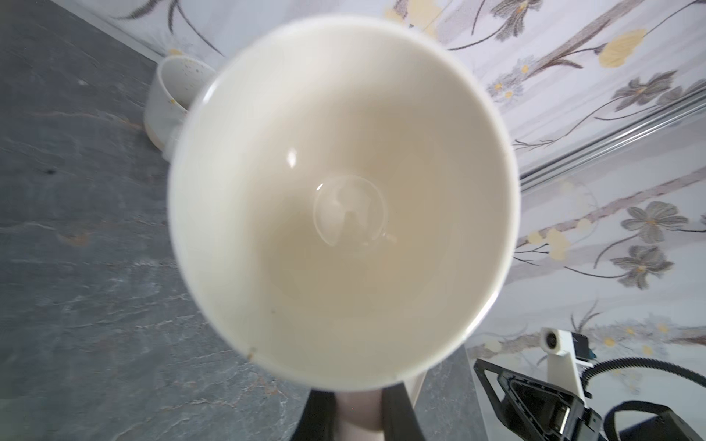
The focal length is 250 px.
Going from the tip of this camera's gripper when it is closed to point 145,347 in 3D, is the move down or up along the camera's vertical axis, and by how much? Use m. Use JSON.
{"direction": "down", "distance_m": 0.070}

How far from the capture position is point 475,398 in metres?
0.692

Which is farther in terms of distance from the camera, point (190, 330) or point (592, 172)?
point (592, 172)

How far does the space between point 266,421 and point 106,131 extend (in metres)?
0.375

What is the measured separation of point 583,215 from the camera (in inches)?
27.09

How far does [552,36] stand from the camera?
45.6 cm

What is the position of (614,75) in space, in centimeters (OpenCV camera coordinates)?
(56.1, -29.3, 53.8)

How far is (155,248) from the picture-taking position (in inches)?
11.06

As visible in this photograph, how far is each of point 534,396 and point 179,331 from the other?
0.409m

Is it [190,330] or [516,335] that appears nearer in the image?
[190,330]

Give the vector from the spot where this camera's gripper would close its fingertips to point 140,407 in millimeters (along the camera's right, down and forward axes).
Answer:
(-201, 113, 131)

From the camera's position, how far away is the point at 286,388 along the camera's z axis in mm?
328

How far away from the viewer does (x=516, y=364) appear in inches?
27.76

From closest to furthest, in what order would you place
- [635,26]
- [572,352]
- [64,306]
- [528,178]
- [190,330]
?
[64,306] < [190,330] < [572,352] < [635,26] < [528,178]

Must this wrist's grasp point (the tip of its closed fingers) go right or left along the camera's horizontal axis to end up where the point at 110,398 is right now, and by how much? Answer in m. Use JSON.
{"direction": "left", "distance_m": 0.218}

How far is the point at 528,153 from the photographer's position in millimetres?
721

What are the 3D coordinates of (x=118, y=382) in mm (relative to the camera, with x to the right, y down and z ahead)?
(-217, 140, 223)

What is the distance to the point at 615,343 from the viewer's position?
592 mm

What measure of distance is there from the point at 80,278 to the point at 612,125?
108.6cm

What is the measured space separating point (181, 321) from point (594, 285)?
2.923 ft

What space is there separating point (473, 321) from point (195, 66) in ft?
1.303

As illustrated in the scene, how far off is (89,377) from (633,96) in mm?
1058

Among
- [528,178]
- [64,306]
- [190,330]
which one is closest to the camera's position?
[64,306]

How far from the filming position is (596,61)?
1.669 feet

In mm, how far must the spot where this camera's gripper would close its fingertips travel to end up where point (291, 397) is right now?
304

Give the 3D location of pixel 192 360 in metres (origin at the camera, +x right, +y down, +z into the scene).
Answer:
(-0.180, 0.145, 0.267)

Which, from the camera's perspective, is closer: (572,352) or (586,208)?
(572,352)
